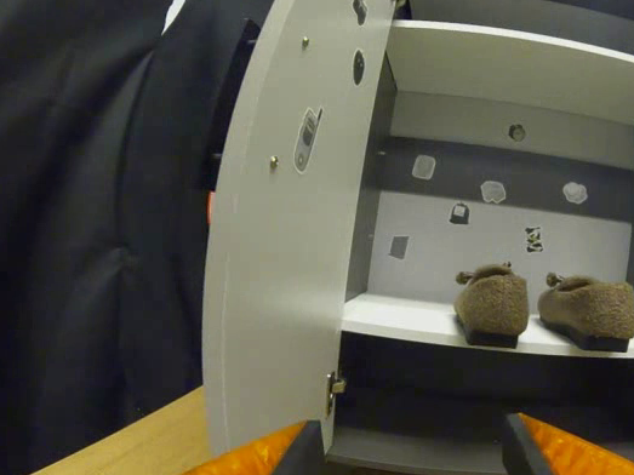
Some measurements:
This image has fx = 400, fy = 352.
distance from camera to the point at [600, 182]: 58 cm
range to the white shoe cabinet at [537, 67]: 47 cm
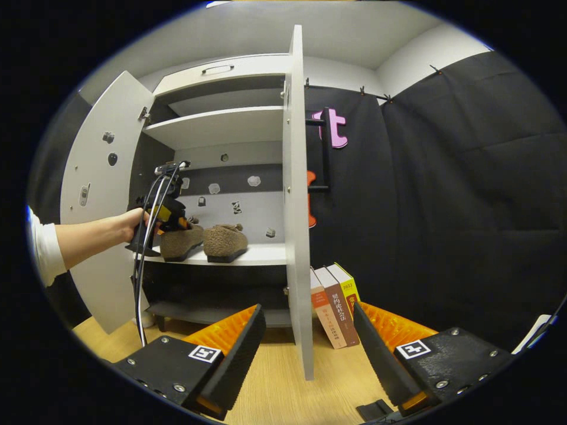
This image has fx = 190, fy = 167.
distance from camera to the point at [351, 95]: 91 cm
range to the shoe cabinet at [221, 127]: 57 cm
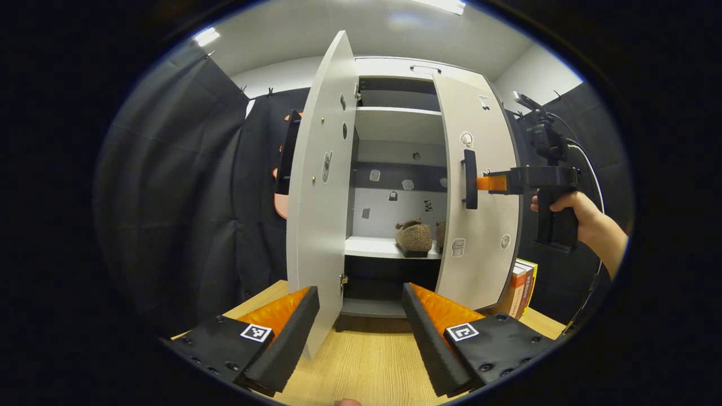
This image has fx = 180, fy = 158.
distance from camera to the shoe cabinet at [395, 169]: 69 cm
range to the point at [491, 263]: 36 cm
